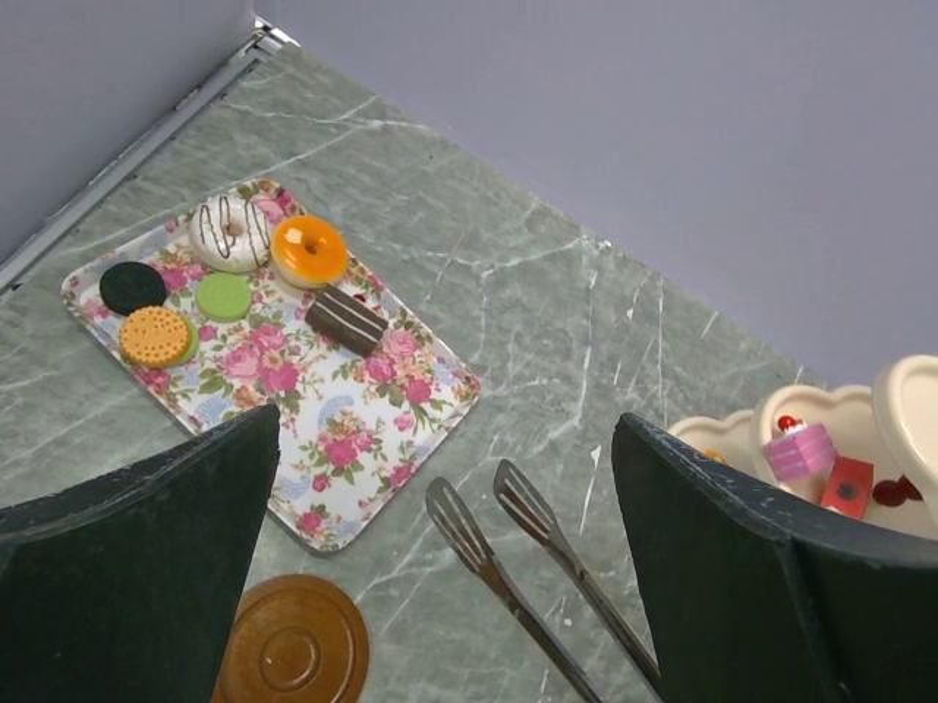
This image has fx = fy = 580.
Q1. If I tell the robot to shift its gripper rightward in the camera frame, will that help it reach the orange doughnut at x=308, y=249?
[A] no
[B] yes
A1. A

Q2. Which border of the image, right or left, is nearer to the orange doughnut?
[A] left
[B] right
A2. A

